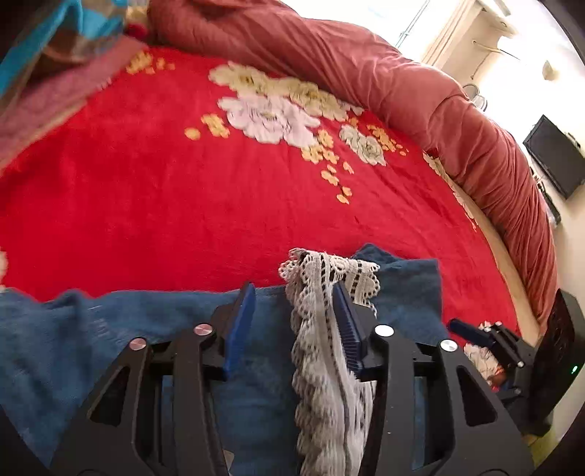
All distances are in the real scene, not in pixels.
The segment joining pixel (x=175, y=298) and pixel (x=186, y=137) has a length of 181 millimeters.
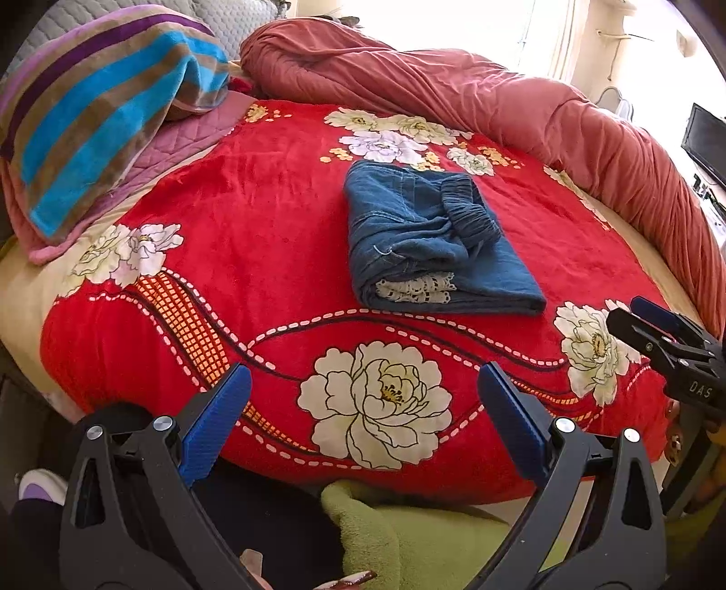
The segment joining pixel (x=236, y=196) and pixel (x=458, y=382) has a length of 302 millimeters.
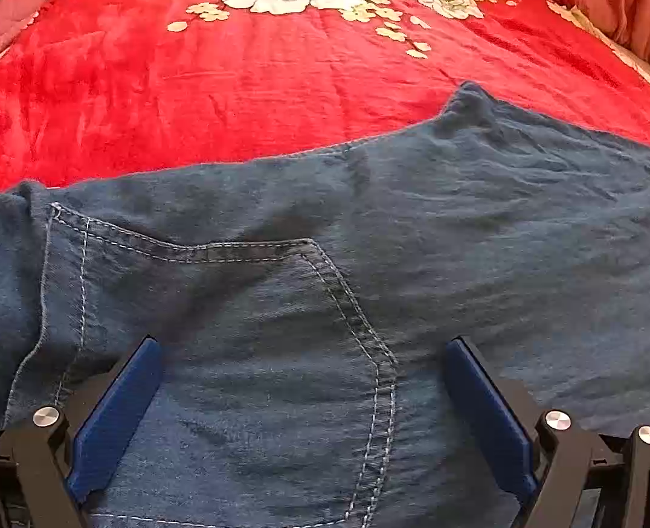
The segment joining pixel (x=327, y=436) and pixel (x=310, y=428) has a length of 5 millimeters.
